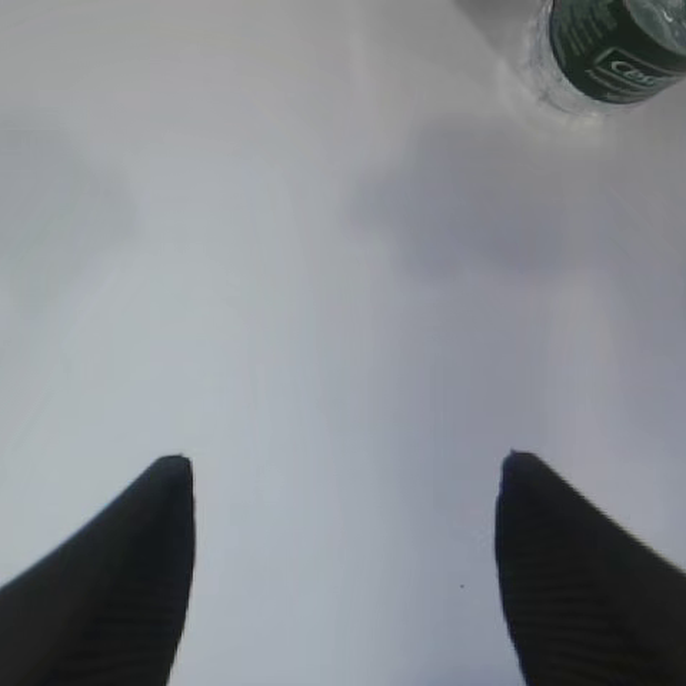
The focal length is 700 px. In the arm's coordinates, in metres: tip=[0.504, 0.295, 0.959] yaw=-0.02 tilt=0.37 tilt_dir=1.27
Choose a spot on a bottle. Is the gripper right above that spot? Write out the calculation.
Bottle: pixel (605, 56)
Going straight down, the gripper lands at: (293, 389)
Error right in the image ≈ 0.110 m
Error up in the image ≈ 0.128 m
Image right, in the arm's axes = (cos(yaw), sin(yaw)) = (cos(-0.02), sin(-0.02)) = (1.000, -0.020)
Image up, in the arm's axes = (-sin(yaw), cos(yaw)) = (0.020, 1.000)
Move = error right × image right + error up × image up = 0.110 × (1.000, -0.020) + 0.128 × (0.020, 1.000) = (0.113, 0.126) m
Target = tip + move = (0.504, 0.295) + (0.113, 0.126) = (0.617, 0.421) m
Length of the move = √(0.113² + 0.126²) = 0.169 m
Lined up (within 0.02 m)? 0.169 ≥ 0.02, so no
